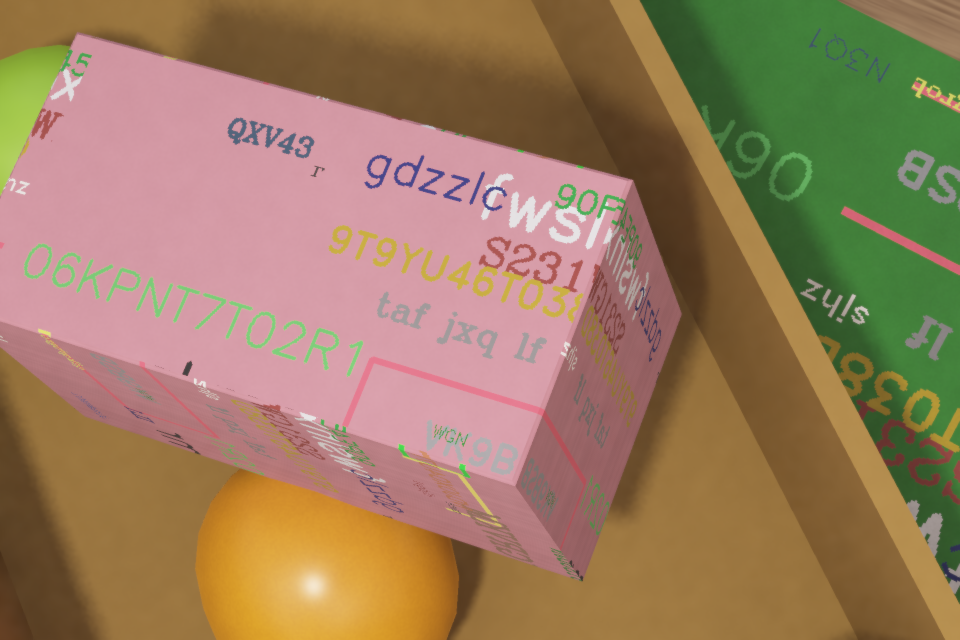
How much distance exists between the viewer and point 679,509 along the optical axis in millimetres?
550

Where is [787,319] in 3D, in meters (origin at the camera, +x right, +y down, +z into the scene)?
(0.070, 0.000, 0.491)

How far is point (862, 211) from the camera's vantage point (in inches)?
22.86

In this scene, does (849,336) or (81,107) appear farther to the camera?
(849,336)

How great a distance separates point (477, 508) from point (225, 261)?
2.78 inches

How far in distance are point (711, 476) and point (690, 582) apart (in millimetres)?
28

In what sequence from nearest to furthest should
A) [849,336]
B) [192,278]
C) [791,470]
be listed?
[192,278] → [791,470] → [849,336]

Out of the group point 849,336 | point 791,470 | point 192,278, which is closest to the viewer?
point 192,278

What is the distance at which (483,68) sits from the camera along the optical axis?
0.592m

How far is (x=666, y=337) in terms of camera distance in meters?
0.479

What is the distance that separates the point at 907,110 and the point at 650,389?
6.10 inches

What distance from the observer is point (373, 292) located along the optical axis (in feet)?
1.385

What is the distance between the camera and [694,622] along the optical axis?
0.541 metres

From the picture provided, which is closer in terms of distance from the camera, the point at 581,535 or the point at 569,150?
the point at 581,535

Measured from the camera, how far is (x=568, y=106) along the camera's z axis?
0.588 meters

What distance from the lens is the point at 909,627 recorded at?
490 millimetres

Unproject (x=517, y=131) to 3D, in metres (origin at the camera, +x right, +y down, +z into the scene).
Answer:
(0.010, -0.051, 0.586)

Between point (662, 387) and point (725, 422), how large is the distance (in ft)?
0.061

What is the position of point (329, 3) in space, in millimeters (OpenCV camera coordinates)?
(-42, -87, 599)

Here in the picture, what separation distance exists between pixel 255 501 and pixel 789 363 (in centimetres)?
12.6

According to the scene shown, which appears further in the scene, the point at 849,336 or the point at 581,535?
the point at 849,336

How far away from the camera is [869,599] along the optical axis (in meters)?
0.513

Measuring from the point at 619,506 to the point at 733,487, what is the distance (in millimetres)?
30
